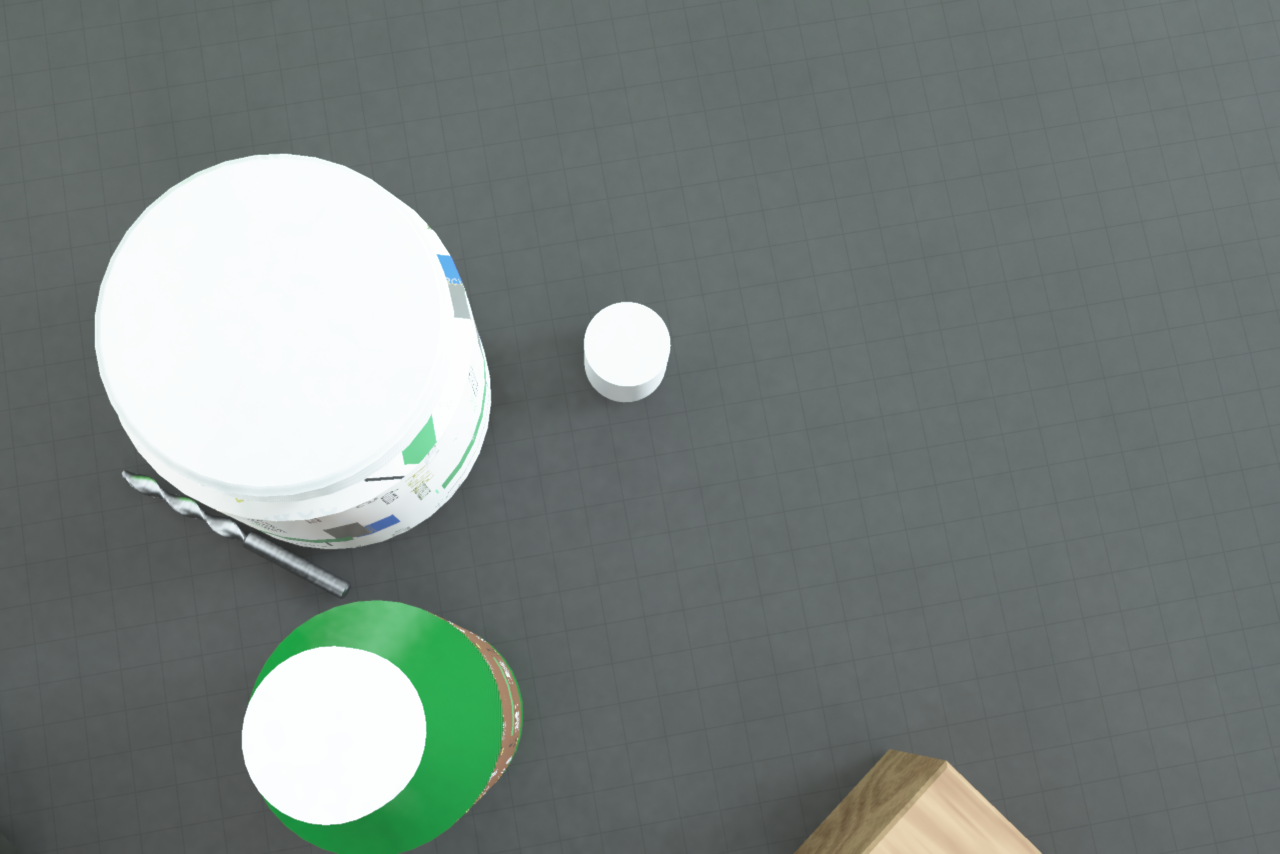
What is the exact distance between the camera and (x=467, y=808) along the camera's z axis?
298mm

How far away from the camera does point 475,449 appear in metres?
0.411

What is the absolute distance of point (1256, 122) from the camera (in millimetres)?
453

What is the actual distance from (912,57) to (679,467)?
148 millimetres

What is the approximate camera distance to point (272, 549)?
16.33 inches

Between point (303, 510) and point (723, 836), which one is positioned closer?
point (303, 510)

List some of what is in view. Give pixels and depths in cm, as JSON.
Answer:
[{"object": "jar", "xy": [294, 351], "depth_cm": 33.2}, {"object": "cap", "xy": [626, 351], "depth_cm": 40.9}]

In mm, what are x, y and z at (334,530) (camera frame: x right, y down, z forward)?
(-78, 26, 372)

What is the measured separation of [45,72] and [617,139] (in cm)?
17.4

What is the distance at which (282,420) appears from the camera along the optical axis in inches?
12.95

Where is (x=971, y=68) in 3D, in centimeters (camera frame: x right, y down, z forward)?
(10.3, -11.1, 45.3)

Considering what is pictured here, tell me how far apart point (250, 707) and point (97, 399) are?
0.670 feet

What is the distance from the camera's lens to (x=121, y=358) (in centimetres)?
33.0

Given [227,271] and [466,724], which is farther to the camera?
[227,271]

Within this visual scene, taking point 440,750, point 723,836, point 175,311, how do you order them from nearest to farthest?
point 440,750
point 175,311
point 723,836

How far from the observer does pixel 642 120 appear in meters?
0.447

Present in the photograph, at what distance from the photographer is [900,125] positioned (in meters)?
0.449

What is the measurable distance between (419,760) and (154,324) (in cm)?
12.9
